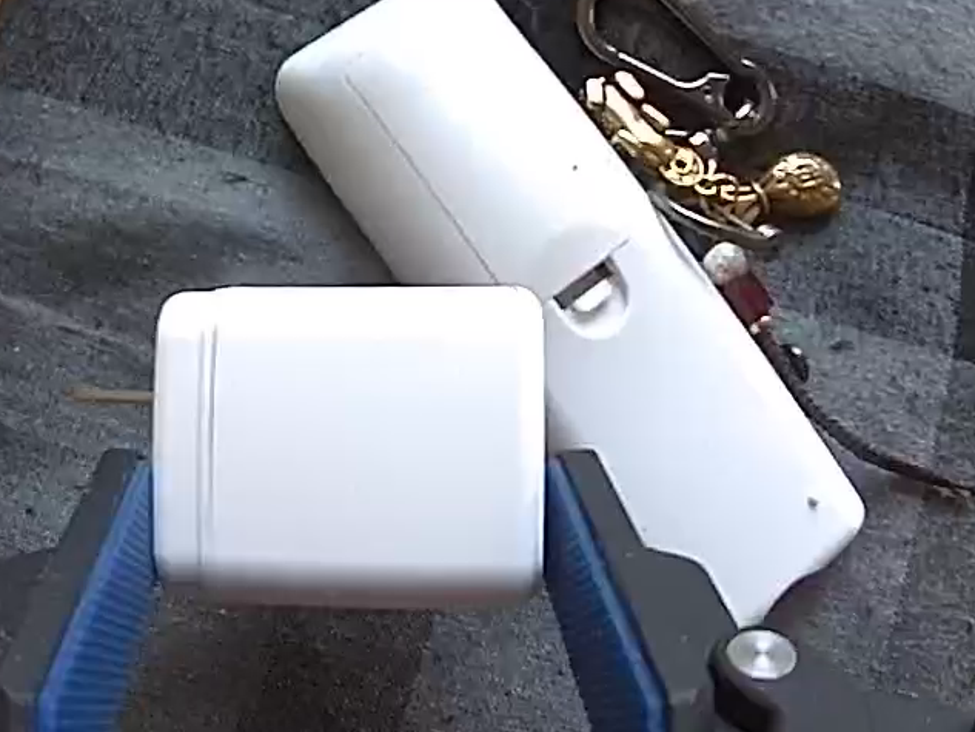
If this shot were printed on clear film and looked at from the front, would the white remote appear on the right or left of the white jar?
Right.

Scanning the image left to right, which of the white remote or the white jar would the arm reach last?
The white remote.

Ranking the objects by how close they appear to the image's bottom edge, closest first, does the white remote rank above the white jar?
No.

